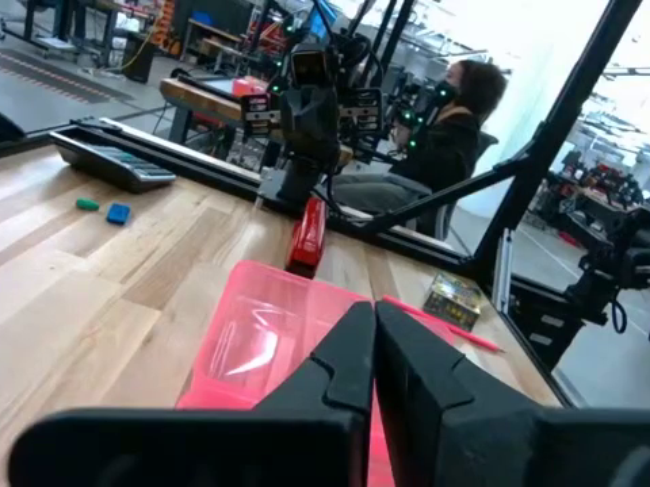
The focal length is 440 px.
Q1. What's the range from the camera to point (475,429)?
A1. 1.9 inches

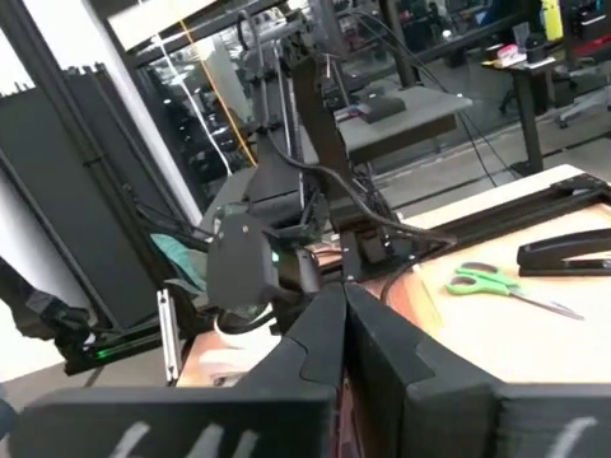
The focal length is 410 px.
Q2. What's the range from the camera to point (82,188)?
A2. 109.5 inches

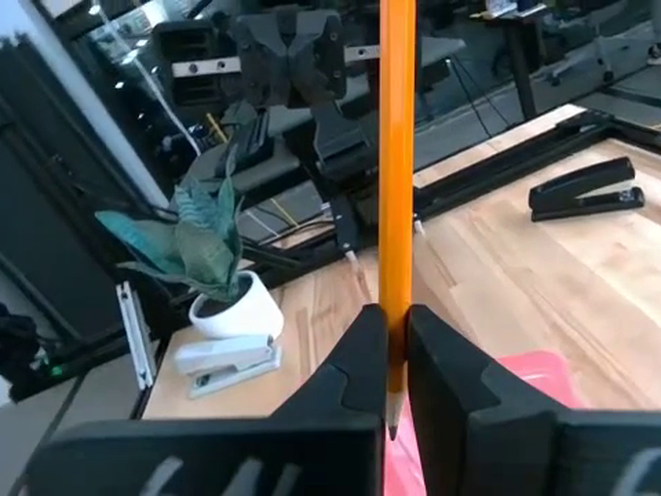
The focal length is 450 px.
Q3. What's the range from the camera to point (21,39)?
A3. 113.2 inches

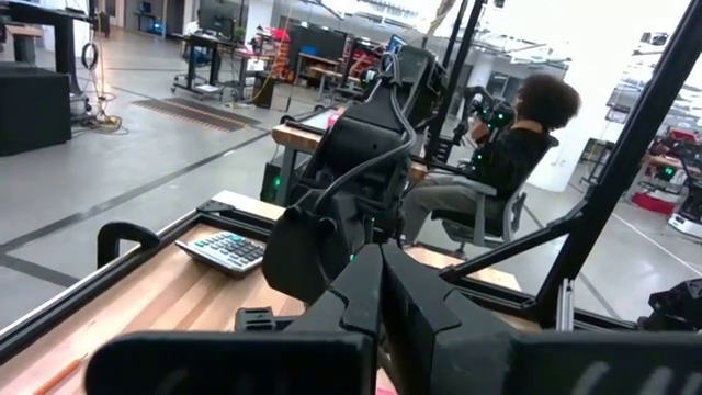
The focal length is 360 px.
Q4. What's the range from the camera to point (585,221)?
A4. 24.6 inches

